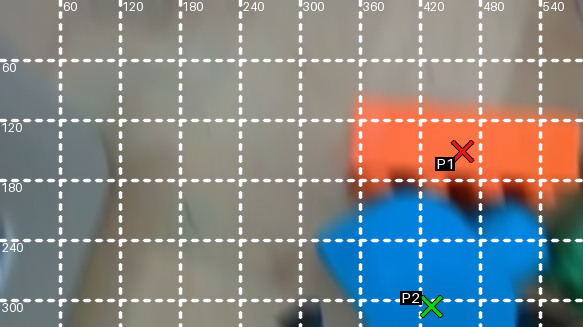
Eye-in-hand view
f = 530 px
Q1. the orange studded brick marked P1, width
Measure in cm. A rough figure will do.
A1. 3 centimeters

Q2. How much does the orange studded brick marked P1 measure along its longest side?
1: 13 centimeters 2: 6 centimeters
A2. 2

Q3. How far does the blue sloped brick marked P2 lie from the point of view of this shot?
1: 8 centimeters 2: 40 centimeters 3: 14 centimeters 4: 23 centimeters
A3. 3

